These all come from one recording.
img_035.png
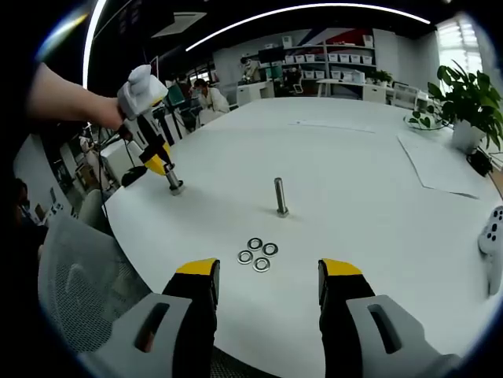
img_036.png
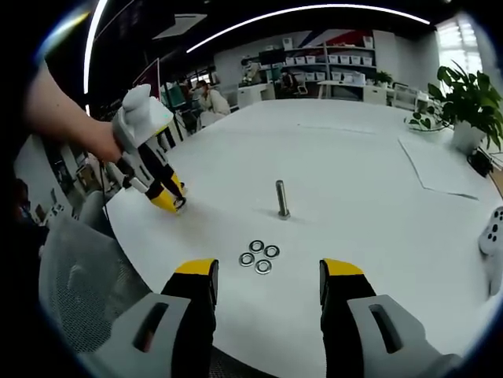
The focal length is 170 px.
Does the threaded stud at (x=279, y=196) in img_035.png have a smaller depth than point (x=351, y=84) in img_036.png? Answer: yes
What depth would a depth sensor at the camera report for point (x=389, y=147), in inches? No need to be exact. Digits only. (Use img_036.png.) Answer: 13
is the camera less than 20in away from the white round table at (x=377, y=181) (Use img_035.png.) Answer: yes
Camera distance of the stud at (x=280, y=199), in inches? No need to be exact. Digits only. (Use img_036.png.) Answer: 8
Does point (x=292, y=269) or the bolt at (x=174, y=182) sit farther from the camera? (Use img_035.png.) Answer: bolt at (x=174, y=182)
